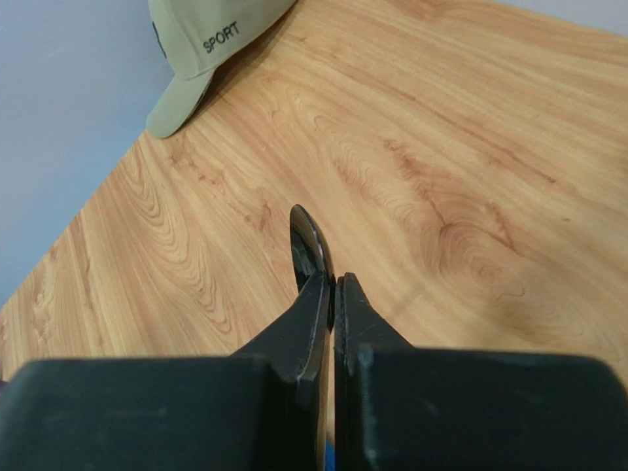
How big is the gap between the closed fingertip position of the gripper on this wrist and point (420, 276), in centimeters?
12.4

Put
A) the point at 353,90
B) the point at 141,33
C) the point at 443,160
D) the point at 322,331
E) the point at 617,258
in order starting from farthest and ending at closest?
the point at 141,33, the point at 353,90, the point at 443,160, the point at 617,258, the point at 322,331

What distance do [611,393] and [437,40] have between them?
34.1cm

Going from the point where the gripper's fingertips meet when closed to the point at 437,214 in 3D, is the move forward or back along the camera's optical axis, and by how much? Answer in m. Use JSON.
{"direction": "forward", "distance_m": 0.116}

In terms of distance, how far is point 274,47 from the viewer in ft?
1.481

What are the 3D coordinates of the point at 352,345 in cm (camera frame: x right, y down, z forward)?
(0.8, 2.2, 8.4)

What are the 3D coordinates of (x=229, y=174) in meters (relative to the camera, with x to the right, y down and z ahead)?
(-0.081, -0.058, 0.411)

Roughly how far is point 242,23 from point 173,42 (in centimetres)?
9.0

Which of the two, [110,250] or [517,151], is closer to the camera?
[517,151]

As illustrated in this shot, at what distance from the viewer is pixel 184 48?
0.456m

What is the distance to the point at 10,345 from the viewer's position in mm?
540

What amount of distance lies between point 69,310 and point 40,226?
0.191m

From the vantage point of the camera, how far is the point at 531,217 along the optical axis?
231 millimetres

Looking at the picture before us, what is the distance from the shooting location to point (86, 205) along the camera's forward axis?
56.7 cm

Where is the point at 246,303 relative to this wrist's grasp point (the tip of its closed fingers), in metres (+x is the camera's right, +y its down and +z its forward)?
(-0.058, 0.037, 0.185)

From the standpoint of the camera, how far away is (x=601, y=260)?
0.204 metres

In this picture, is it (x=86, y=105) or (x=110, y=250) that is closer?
(x=110, y=250)

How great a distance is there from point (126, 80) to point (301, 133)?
0.321m

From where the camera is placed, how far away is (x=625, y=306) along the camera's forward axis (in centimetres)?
19.1

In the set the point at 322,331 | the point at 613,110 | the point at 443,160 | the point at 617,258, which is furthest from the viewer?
the point at 443,160

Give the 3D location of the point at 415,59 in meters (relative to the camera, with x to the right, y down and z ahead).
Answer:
(0.080, -0.139, 0.327)

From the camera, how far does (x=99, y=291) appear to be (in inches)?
18.42

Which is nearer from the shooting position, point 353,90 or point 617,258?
point 617,258

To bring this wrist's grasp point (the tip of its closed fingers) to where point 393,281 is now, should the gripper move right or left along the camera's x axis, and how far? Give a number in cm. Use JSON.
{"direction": "right", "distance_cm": 4.5}

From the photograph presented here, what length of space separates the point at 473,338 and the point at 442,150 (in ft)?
0.414

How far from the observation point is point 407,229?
0.275 meters

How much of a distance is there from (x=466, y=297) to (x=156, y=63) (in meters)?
0.516
